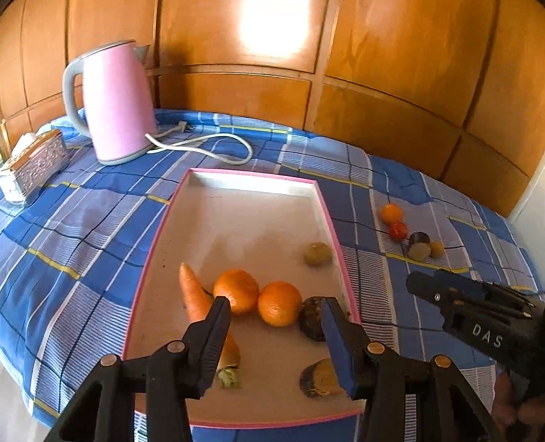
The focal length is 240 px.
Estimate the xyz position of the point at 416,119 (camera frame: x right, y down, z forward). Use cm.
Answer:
(33.2, -24.5, 43.7)

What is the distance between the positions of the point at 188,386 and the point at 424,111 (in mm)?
609

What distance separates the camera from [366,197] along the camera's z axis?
0.383m

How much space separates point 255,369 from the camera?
0.529 ft

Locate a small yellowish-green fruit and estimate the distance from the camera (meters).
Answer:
(317, 254), 0.246 meters

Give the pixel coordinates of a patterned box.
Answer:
[34,165]

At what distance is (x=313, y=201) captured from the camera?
32.6 centimetres

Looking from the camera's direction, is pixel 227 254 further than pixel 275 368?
Yes

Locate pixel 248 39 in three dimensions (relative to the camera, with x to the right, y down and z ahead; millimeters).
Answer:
(-51, -390, 389)

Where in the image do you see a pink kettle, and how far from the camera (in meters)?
(118, 104), 0.316 meters

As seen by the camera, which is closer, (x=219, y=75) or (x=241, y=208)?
(x=241, y=208)

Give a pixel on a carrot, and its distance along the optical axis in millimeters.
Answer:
(194, 299), 180 millimeters

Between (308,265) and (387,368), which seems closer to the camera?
(387,368)

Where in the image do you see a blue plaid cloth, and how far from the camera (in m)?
(86, 226), 0.250 m

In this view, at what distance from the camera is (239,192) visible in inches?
13.08

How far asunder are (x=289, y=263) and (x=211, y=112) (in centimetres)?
43.2

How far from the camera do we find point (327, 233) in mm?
270

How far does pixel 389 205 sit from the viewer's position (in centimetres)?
33.4

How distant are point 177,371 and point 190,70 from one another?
0.579 metres

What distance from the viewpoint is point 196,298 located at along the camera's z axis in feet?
0.592

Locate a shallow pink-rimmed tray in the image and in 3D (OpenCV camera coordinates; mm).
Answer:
(238, 219), at (-42, -3, 293)

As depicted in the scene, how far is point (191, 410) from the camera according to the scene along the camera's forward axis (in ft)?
0.414

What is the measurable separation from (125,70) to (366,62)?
0.463m
